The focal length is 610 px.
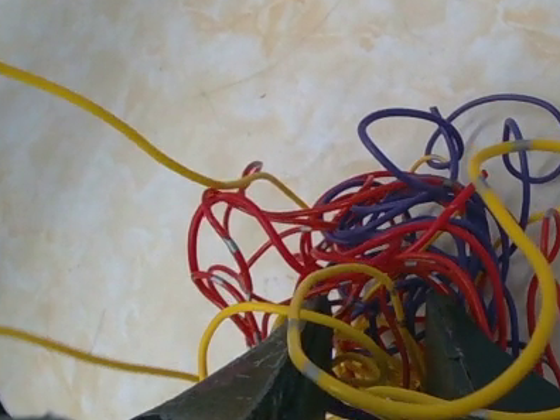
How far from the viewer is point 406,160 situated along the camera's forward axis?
0.195 m

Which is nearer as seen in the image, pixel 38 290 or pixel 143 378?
pixel 143 378

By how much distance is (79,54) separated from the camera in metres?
0.317

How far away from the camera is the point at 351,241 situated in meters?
0.168

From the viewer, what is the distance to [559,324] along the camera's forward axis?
0.508ft

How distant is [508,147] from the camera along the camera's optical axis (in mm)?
169

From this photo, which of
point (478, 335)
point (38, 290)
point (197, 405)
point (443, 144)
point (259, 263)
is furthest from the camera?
point (38, 290)

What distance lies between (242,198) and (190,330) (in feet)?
0.193

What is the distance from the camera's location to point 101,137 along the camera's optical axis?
11.55 inches

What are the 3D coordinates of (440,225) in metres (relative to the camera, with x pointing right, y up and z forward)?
(0.042, -0.004, 0.154)

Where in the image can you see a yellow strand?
(10, 75)

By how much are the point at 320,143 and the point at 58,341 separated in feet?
0.484

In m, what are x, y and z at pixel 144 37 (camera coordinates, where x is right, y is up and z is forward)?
(-0.058, 0.077, 0.290)

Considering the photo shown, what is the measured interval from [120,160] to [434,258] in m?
0.173

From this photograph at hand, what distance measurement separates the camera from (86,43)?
0.316 m

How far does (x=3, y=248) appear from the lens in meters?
0.321

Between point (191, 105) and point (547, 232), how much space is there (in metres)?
0.157

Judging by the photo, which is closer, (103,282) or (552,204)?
(552,204)
